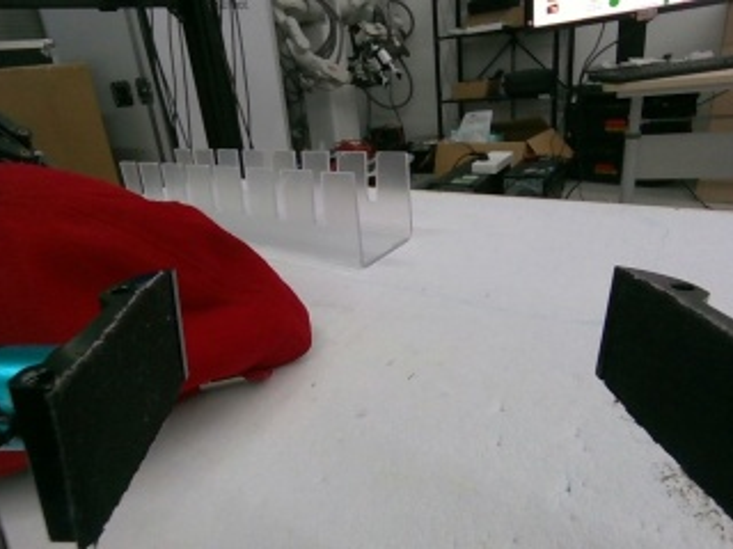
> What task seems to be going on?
A robot gripper seems to be handling or approaching a red cloth item on a white table.
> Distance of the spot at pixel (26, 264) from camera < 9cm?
no
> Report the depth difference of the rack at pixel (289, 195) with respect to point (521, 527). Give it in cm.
20.6cm
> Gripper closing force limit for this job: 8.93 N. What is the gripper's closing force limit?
8.93 N
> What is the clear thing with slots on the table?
It is a clear plastic rack with a row of slots.
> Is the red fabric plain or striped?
Plain
